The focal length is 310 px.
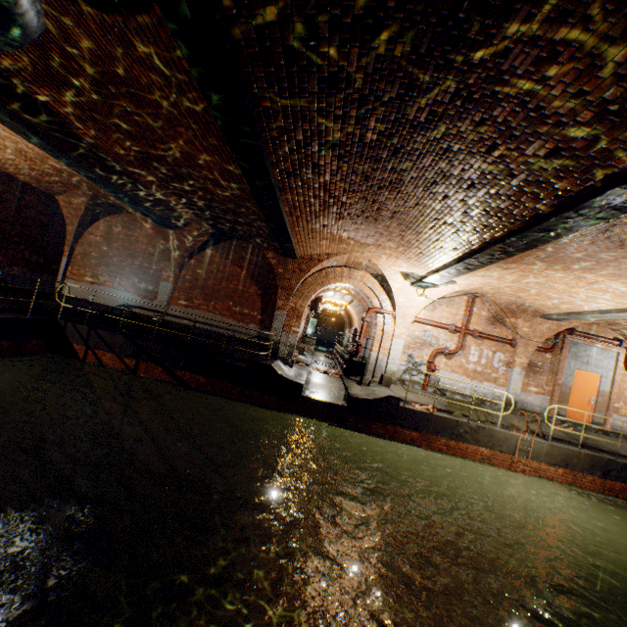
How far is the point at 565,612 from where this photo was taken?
9586 mm

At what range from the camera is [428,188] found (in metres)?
5.55

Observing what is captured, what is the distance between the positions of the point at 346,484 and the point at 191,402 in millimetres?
6037

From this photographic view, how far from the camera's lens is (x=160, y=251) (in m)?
13.5

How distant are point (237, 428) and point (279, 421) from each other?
1483 mm

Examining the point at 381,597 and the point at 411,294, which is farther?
the point at 411,294

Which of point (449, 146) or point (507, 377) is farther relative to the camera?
point (507, 377)

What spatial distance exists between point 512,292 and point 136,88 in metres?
11.9

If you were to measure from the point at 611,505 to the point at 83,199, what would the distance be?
2180cm

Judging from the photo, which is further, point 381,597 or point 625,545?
point 625,545

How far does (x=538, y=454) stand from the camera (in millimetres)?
10539

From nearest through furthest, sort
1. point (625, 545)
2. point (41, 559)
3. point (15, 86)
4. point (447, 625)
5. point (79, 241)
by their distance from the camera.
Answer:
1. point (15, 86)
2. point (41, 559)
3. point (447, 625)
4. point (625, 545)
5. point (79, 241)

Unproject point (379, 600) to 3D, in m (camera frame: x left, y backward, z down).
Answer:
(-1.84, -8.73, 7.98)

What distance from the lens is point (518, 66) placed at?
9.78ft

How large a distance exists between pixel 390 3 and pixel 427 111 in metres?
1.37

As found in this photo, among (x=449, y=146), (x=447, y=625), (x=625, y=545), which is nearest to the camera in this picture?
(x=449, y=146)

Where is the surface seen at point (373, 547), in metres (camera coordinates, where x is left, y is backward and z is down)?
(-1.95, -10.16, 7.58)

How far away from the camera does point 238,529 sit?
9.76m

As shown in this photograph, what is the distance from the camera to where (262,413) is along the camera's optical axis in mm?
10875

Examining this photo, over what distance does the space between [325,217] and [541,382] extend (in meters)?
11.6

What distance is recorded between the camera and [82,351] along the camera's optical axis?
11125 millimetres

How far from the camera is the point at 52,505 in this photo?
922cm

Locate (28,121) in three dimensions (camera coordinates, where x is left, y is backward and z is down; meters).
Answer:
(5.55, -6.11, -3.73)
